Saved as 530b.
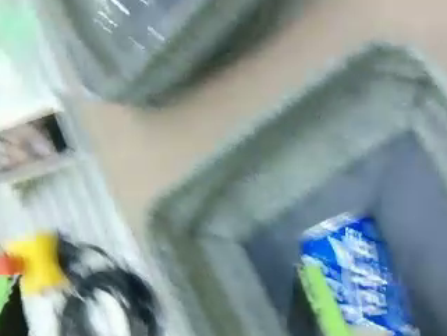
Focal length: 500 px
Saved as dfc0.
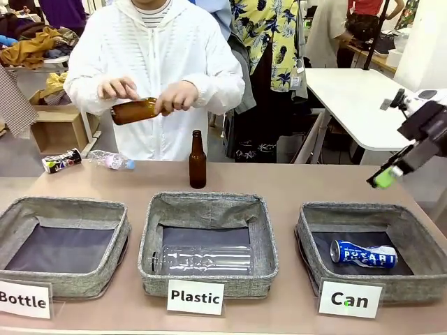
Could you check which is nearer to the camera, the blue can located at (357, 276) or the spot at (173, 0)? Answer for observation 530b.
blue can located at (357, 276)

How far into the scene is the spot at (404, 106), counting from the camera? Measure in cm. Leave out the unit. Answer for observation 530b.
33.7

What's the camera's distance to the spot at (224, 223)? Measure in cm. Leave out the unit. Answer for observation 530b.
39.6

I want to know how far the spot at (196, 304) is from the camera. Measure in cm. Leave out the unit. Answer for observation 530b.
34.5

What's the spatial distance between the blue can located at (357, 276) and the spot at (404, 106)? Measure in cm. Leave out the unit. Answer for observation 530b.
12.0

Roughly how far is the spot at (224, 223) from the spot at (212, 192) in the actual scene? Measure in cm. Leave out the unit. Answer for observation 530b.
3.6

